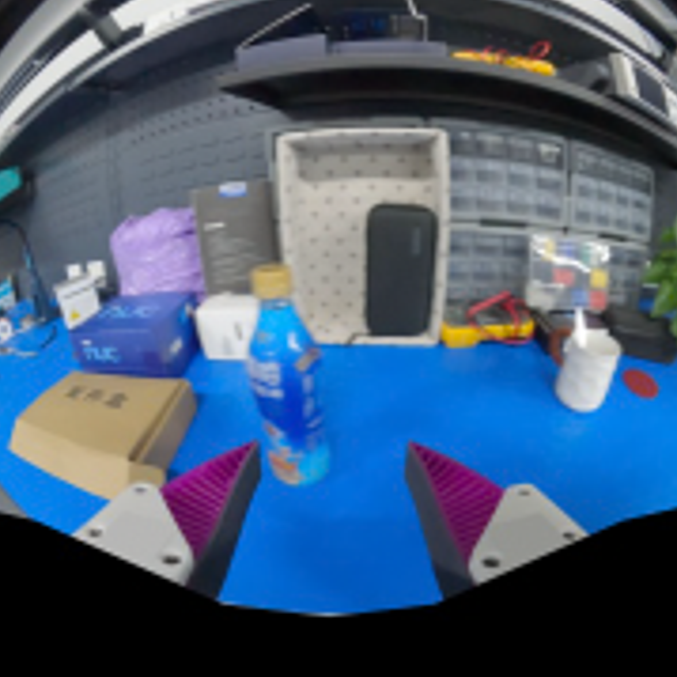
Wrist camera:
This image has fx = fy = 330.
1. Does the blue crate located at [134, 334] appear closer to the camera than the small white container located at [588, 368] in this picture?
no
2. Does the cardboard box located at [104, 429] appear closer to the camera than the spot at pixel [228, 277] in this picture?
yes
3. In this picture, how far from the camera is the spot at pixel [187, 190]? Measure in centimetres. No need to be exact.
About 71 centimetres.
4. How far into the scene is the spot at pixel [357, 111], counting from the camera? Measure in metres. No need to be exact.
The spot at pixel [357, 111] sits about 0.58 metres away.
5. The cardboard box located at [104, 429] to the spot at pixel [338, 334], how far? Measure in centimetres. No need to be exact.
I get 41 centimetres.
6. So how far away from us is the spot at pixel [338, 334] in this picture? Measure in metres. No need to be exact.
I'd estimate 0.59 metres.
